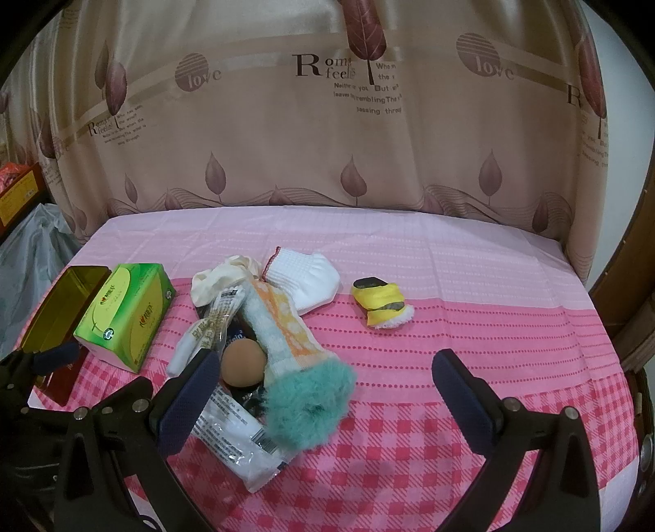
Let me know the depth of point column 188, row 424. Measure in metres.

0.071 m

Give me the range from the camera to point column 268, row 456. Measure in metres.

0.167 m

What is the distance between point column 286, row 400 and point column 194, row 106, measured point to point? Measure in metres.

0.492 m

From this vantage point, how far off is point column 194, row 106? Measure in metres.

0.341 m

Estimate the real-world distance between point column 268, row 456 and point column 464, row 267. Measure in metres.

0.349 m

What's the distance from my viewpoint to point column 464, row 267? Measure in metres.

0.340 m

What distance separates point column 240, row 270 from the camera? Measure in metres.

0.268 m

